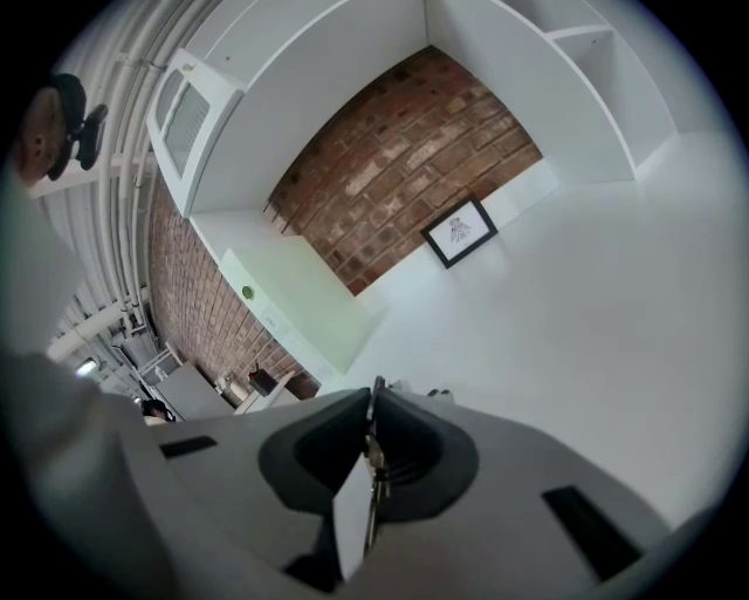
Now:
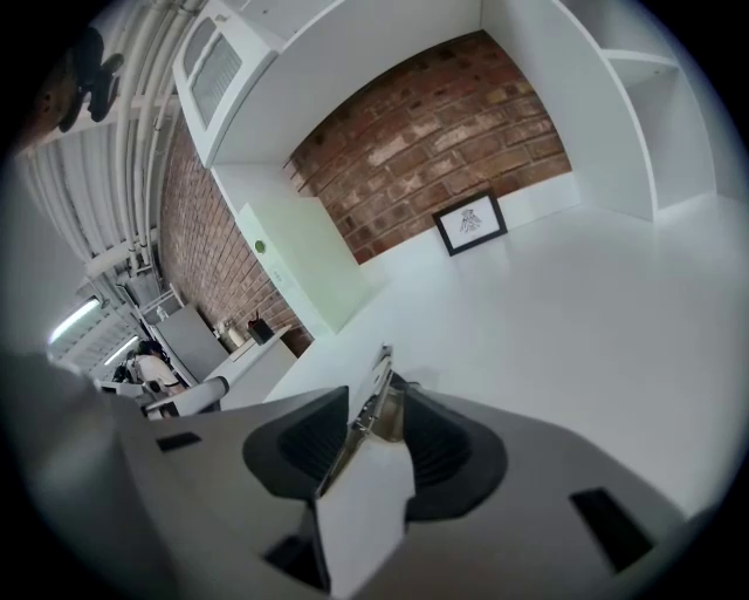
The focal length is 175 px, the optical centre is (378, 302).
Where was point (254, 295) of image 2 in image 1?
[251, 346]
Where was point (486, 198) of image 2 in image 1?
[469, 204]
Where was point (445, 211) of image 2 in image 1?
[432, 225]
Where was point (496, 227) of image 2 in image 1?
[486, 230]
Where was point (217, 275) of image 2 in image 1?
[211, 330]
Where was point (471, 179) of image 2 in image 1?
[449, 190]
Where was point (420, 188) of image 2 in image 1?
[402, 208]
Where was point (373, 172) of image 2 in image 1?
[353, 202]
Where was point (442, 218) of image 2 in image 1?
[431, 232]
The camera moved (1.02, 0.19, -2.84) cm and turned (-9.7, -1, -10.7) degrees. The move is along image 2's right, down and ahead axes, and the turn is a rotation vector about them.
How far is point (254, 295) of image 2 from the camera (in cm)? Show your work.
Same point in image 1: (251, 346)
Lens distortion: too large to triangulate
Depth ≈ 97.0 cm
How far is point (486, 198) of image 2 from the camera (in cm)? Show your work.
Same point in image 1: (469, 204)
Lens distortion: too large to triangulate
Depth ≈ 32.6 cm
